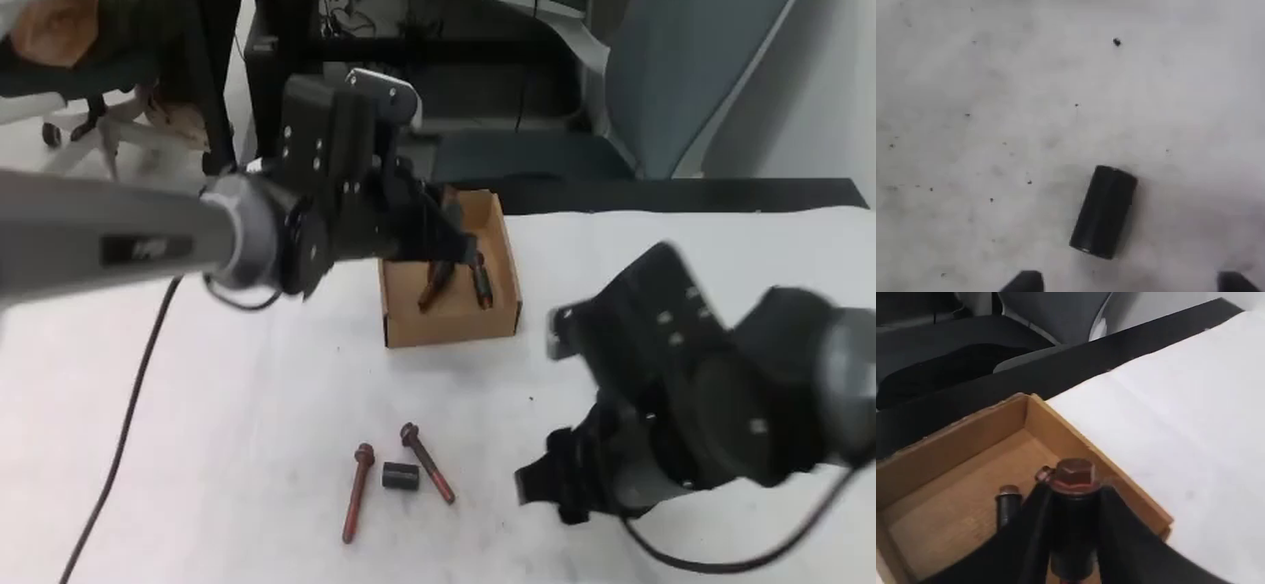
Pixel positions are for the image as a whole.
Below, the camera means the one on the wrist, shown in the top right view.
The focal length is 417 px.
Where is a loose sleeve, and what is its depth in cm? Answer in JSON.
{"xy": [1103, 212], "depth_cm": 16.2}
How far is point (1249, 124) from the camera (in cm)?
18.7
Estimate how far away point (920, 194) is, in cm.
17.6
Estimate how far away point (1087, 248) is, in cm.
16.1
